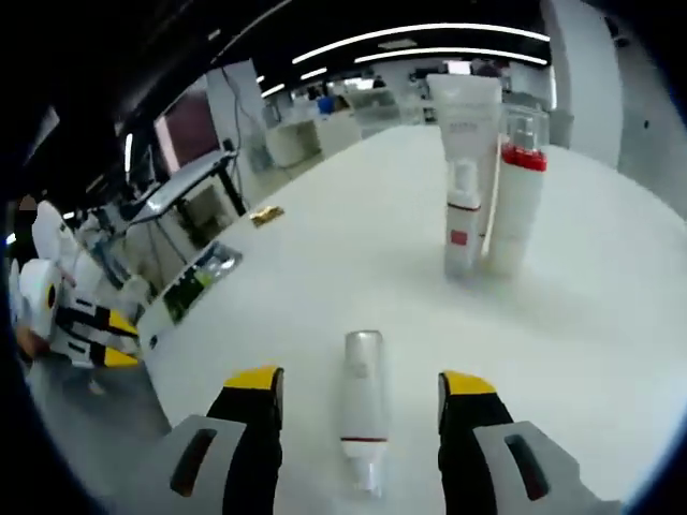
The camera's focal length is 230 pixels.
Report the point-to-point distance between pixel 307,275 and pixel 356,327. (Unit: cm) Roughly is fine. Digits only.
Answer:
10
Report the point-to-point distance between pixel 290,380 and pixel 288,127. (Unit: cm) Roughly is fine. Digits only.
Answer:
353
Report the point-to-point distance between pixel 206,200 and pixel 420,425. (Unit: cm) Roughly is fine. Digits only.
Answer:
192
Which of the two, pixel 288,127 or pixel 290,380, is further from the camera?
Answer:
pixel 288,127
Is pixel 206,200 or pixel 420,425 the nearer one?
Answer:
pixel 420,425
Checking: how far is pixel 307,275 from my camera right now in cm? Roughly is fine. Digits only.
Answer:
26
